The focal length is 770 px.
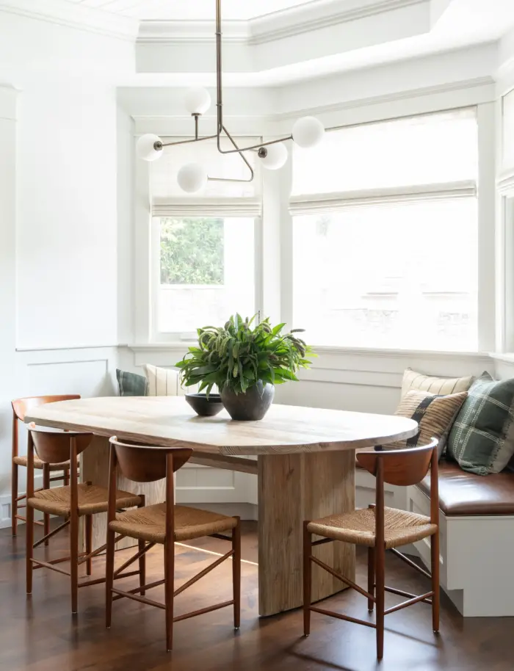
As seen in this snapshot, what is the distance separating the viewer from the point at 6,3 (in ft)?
14.4

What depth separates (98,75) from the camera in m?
5.01

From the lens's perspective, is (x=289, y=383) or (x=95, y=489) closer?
(x=95, y=489)

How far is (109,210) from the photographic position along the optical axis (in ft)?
17.1

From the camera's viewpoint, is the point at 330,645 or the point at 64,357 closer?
the point at 330,645

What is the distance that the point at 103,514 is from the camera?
164 inches

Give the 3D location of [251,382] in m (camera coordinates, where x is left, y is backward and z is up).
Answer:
(0.02, -3.49, -0.21)

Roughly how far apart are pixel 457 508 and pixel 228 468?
1080 millimetres

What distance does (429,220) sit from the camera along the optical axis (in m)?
4.77

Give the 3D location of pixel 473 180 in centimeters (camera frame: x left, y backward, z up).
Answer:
(-126, -450, 90)

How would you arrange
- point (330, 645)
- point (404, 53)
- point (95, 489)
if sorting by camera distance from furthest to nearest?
point (404, 53), point (95, 489), point (330, 645)

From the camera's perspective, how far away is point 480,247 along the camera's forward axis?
448cm

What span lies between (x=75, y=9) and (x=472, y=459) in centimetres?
342

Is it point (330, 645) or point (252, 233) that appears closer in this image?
point (330, 645)

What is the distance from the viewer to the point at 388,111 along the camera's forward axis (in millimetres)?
4801

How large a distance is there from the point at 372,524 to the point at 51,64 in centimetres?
339

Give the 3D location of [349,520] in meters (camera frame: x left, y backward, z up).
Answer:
(-0.37, -3.09, -0.74)

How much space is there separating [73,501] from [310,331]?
2.36 meters

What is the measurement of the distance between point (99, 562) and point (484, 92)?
11.0 ft

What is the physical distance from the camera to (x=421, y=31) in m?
4.23

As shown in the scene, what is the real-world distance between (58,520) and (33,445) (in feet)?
4.76

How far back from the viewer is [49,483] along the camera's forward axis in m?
4.62

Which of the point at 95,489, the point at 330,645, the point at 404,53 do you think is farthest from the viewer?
the point at 404,53
